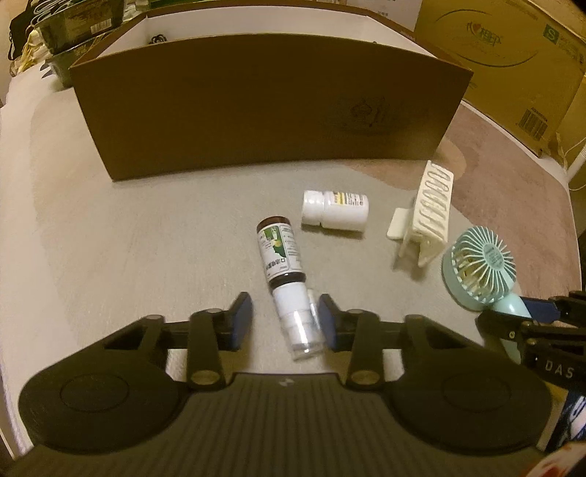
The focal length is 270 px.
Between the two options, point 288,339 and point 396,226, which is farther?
point 396,226

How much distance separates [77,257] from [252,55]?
0.664 ft

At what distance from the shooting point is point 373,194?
23.5cm

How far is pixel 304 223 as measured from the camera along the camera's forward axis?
201 millimetres

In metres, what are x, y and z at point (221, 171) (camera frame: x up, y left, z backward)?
(0.054, 0.057, -0.234)

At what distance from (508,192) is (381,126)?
215 mm

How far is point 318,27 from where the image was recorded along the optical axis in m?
0.33

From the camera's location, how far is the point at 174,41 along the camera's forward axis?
0.13 m

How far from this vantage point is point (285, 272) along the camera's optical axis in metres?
0.16

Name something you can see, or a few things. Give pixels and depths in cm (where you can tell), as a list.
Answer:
- brown cardboard box [264,117]: 20.1 cm
- clear cap [303,336]
- cream slotted holder [426,219]: 16.5 cm
- white pill bottle [335,211]: 19.0 cm

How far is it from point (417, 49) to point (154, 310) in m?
0.37

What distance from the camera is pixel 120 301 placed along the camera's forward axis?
160 millimetres

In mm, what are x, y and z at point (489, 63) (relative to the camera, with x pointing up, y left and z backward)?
(316, -379, -328)

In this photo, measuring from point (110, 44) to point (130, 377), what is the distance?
28.7 cm

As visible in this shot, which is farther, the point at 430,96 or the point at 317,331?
the point at 430,96

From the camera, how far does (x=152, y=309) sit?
0.527 ft

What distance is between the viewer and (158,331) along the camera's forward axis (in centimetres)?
8.3

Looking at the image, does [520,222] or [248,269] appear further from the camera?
[520,222]
